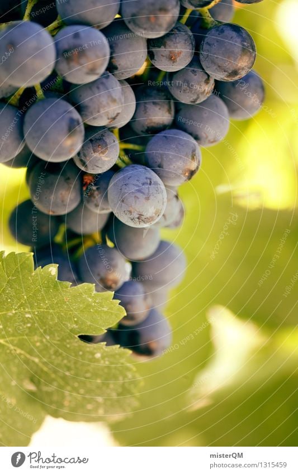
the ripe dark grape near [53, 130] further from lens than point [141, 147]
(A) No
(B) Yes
A
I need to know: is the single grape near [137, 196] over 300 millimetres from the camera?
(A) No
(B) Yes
A
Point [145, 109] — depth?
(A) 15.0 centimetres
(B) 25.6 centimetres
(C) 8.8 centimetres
A
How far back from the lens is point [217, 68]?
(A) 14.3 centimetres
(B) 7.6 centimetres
A
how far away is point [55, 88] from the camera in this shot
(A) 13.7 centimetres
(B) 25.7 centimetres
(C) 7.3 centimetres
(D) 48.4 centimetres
A
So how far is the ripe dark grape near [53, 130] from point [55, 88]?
1.1 centimetres
